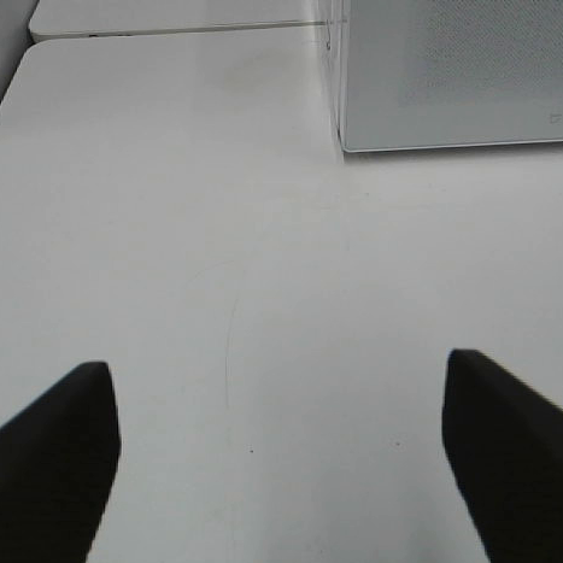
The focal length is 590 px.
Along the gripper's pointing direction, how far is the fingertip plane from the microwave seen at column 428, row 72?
about 376 millimeters
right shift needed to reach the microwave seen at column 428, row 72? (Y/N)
Y
